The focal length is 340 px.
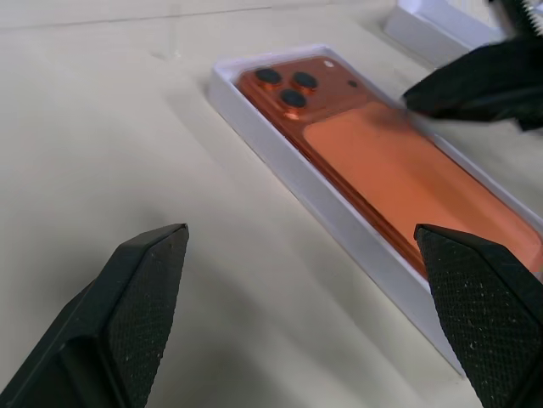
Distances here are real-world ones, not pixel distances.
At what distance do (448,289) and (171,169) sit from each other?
0.370 ft

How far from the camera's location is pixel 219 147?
16.3 cm

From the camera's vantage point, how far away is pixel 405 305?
13.4cm

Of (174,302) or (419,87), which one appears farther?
(419,87)

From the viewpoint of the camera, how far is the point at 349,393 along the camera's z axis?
0.11 meters

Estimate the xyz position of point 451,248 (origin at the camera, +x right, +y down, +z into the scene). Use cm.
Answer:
(4.4, 1.1, 8.3)

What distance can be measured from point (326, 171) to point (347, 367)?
78 millimetres

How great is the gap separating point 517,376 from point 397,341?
0.07 meters

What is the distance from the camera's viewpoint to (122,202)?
0.411ft

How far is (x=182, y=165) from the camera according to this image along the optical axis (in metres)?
0.15

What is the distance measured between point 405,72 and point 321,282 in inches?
8.80

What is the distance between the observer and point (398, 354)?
0.12m

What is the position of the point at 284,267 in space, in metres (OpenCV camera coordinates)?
(0.005, 0.024, 0.132)

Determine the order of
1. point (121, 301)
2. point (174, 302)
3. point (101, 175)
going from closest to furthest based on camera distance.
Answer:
point (121, 301) → point (174, 302) → point (101, 175)

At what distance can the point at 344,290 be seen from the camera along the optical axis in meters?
0.13

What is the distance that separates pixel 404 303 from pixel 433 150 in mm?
89

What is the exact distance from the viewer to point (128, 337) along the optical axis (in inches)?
2.50

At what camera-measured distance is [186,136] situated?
160 mm

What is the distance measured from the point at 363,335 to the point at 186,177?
0.10m

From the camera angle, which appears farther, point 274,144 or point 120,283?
point 274,144

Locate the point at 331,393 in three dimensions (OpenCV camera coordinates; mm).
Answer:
(19, 61, 108)

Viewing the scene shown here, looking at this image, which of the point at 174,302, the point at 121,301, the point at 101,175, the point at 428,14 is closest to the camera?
the point at 121,301

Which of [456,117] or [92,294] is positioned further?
[456,117]
